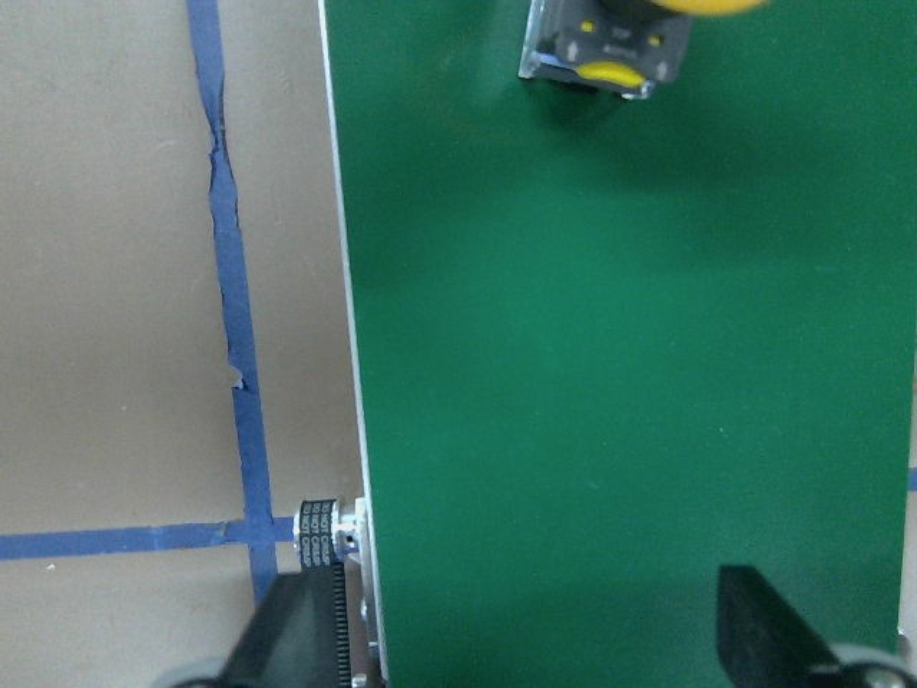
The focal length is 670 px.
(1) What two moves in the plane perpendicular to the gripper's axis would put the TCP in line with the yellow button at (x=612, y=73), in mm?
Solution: 20 to the right; 117 up
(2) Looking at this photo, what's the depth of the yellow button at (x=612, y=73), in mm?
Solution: 141
